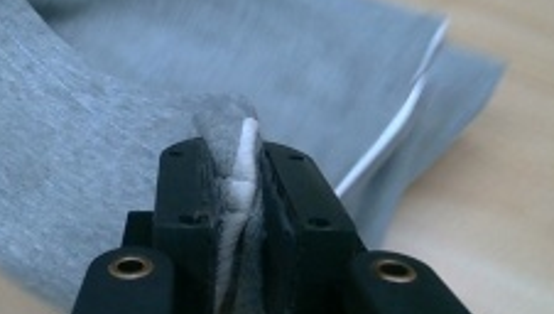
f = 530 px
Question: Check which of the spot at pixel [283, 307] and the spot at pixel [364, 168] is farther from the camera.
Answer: The spot at pixel [364, 168]

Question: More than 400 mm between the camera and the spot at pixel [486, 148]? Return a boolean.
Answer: False

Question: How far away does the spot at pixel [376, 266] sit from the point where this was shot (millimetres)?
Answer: 76 mm

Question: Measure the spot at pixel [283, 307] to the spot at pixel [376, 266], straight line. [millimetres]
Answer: 16 mm

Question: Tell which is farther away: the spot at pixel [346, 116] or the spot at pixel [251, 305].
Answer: The spot at pixel [346, 116]

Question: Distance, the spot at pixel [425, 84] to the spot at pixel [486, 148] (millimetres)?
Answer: 34 mm

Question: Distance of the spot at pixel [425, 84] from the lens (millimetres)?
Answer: 220 mm

